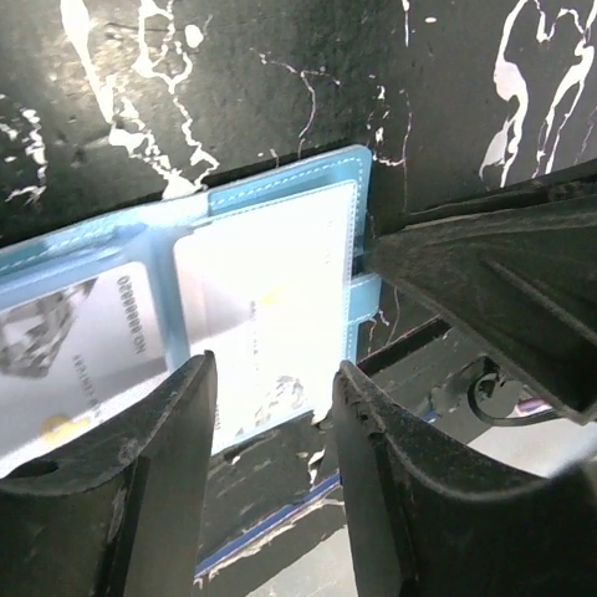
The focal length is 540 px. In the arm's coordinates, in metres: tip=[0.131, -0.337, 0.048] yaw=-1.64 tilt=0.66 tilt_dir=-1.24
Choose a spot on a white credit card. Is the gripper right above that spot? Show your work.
White credit card: pixel (41, 370)
Going straight down, the gripper lands at: (226, 324)
Offset right in the picture ≈ -0.054 m
Offset up in the picture ≈ 0.011 m, ignoring height (the point only appears below the landing spot because of the viewpoint)
Picture right, in the arm's axes = (cos(yaw), sin(yaw)) = (cos(-1.64), sin(-1.64)) = (-0.069, -0.998)
Picture up, in the arm's axes = (-sin(yaw), cos(yaw)) = (0.998, -0.069)
Move = offset right × picture right + offset up × picture up = -0.054 × (-0.069, -0.998) + 0.011 × (0.998, -0.069) = (0.015, 0.053) m
Target = tip + move = (0.131, -0.337) + (0.015, 0.053) = (0.146, -0.284) m
Length of the move = √(0.015² + 0.053²) = 0.055 m
Lined up (within 0.02 m)? 0.055 ≥ 0.02, so no
